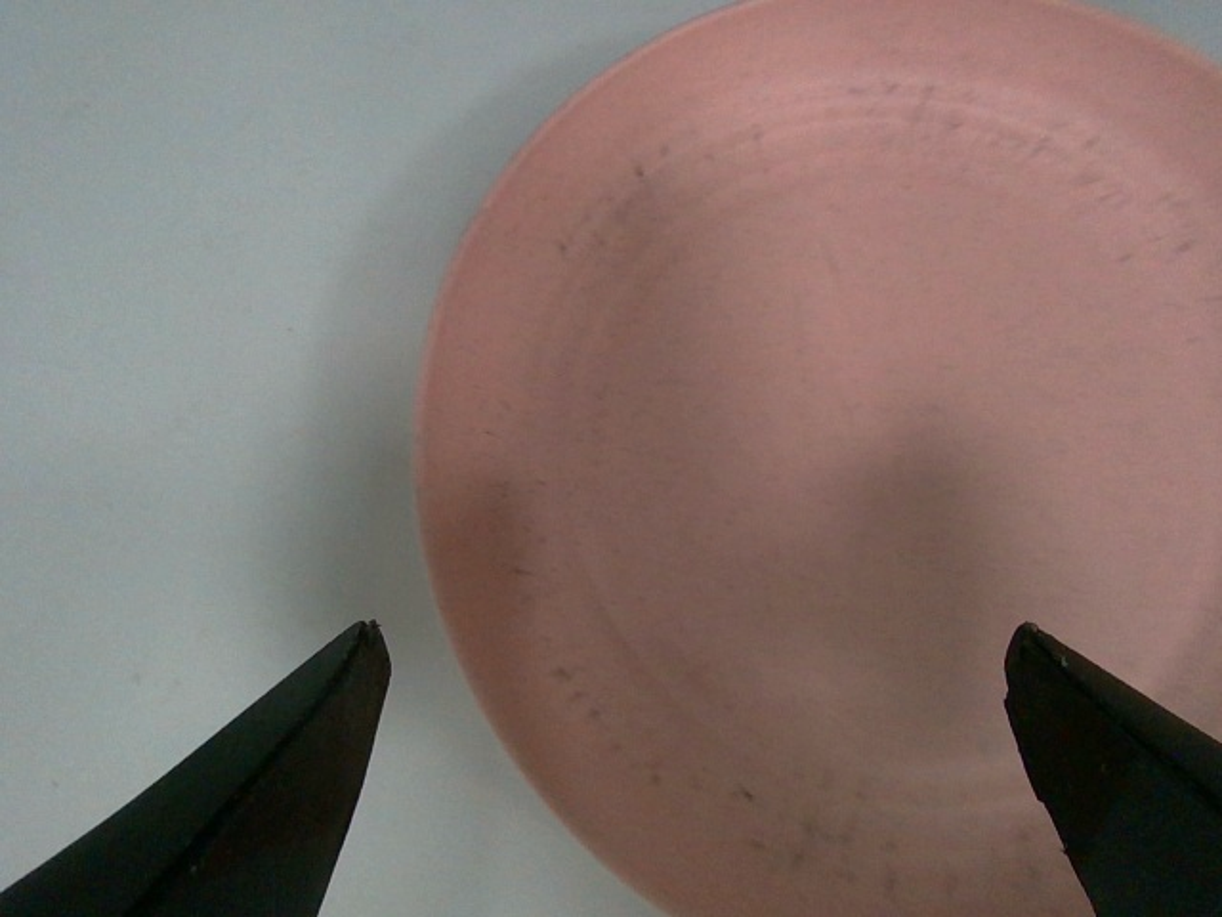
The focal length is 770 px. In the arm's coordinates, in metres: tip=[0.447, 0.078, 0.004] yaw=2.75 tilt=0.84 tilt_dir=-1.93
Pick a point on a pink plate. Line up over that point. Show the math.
Pink plate: at (825, 371)
Going straight down, the gripper lands at: (654, 666)
Offset right in the image ≈ 0.042 m
Offset up in the image ≈ 0.073 m
Image right, in the arm's axes = (cos(yaw), sin(yaw)) = (cos(2.75), sin(2.75)) = (-0.924, 0.382)
Image up, in the arm's axes = (-sin(yaw), cos(yaw)) = (-0.382, -0.924)
Move = offset right × image right + offset up × image up = 0.042 × (-0.924, 0.382) + 0.073 × (-0.382, -0.924) = (-0.067, -0.051) m
Target = tip + move = (0.447, 0.078) + (-0.067, -0.051) = (0.380, 0.027) m
Length of the move = √((-0.067)² + (-0.051)²) = 0.084 m
Lined up before the move (within 0.02 m)? 0.084 ≥ 0.02, so no
